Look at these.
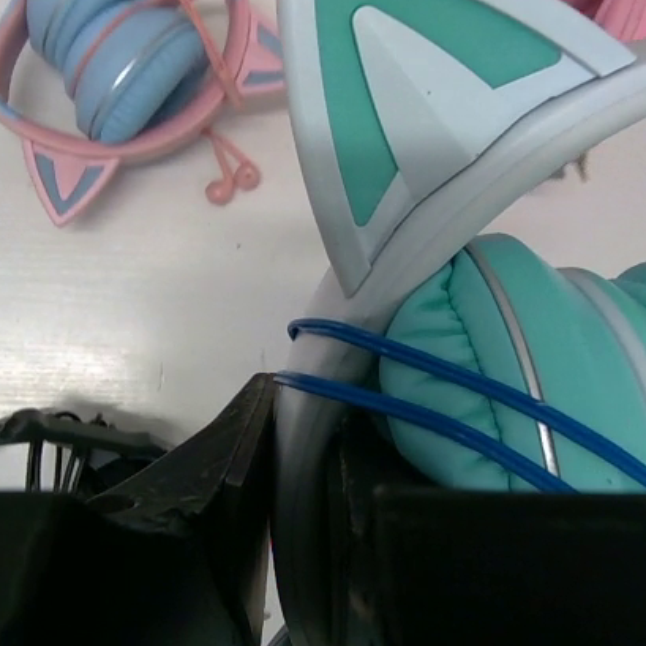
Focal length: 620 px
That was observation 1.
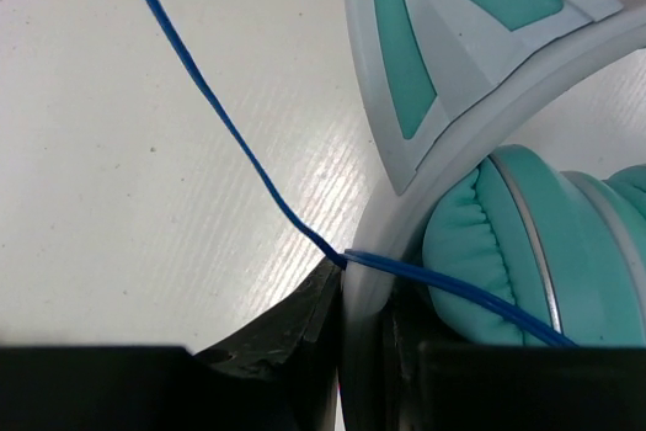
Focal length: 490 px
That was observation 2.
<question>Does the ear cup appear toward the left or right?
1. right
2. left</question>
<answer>1</answer>
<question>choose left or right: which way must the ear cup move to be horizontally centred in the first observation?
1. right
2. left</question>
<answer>1</answer>
